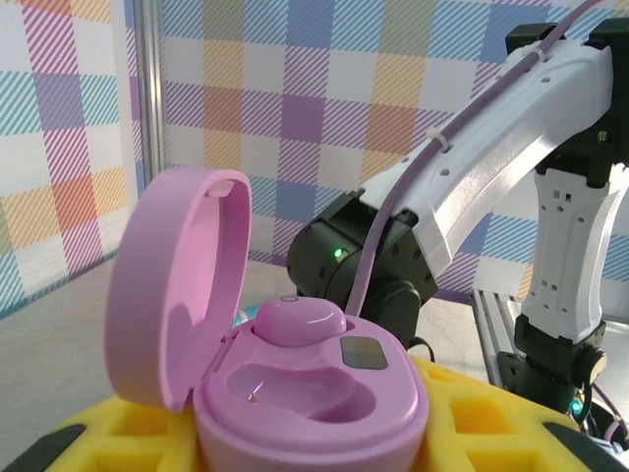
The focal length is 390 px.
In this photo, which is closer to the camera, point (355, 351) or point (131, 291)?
point (131, 291)

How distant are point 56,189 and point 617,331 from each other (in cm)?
103.0

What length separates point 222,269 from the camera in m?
0.10

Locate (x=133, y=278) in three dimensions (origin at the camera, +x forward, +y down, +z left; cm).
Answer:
(5.4, 0.6, 2.5)

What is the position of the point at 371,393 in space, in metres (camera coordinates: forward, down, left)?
(0.063, 0.026, -0.010)

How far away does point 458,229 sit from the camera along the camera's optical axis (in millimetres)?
231

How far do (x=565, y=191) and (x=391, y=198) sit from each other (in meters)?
0.21

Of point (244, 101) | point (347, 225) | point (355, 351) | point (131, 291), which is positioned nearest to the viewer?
point (131, 291)

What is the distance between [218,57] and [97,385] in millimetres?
630

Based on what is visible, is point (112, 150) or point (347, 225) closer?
point (347, 225)

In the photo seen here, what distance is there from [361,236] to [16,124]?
2.006 feet

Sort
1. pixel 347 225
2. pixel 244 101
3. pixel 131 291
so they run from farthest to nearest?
pixel 244 101 > pixel 347 225 > pixel 131 291

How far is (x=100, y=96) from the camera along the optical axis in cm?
72.0

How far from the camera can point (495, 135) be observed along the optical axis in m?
0.23

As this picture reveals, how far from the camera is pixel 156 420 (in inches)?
2.63

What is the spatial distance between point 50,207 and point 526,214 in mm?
857

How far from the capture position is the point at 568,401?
46.5 cm

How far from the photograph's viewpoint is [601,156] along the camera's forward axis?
0.972ft

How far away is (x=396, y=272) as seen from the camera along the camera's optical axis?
21.0 cm

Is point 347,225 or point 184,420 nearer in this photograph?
point 184,420

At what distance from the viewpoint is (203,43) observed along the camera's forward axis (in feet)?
2.54

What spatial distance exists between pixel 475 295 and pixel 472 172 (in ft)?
2.02

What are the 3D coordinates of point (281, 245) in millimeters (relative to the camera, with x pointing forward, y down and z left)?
(885, 18, 62)
